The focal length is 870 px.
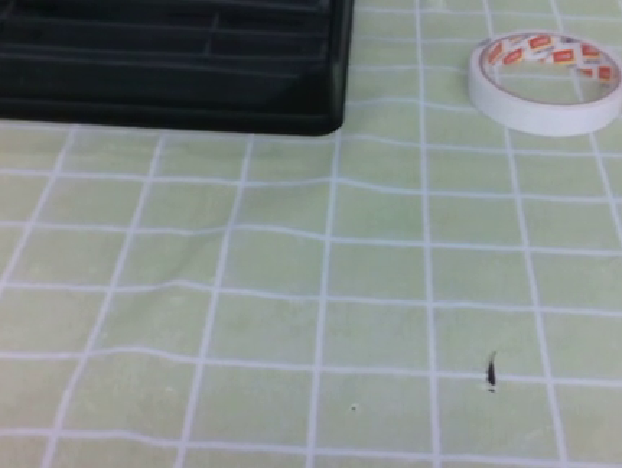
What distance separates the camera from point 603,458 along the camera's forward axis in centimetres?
34.6

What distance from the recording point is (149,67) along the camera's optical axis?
49.8cm

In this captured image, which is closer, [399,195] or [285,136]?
[399,195]

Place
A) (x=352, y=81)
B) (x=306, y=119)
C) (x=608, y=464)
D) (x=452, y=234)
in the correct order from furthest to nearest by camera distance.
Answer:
(x=352, y=81) → (x=306, y=119) → (x=452, y=234) → (x=608, y=464)

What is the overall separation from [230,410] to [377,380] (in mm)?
63

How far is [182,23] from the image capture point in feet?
1.734

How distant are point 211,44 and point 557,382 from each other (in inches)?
10.95

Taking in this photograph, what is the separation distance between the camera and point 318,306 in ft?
1.315

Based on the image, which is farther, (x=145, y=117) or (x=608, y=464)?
(x=145, y=117)

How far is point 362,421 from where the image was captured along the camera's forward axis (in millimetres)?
356

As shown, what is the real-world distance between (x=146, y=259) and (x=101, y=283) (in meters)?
0.024

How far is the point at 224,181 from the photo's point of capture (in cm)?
46.9

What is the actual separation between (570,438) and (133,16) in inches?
13.81

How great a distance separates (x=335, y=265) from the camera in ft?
1.384

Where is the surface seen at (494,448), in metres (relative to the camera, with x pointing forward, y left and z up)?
(0.347, -0.073, -0.085)

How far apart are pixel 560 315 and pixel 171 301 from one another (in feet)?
0.587

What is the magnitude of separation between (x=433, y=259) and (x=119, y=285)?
0.150m

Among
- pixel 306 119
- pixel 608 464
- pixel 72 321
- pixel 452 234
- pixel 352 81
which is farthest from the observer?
pixel 352 81

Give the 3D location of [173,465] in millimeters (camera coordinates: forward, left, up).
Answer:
(338, 52, -88)

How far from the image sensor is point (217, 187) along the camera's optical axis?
0.465 meters

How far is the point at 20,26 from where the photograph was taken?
0.518 meters

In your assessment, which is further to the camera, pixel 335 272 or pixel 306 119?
pixel 306 119

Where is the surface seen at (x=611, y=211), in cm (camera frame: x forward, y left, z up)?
(45.6, -15.8, 1.2)
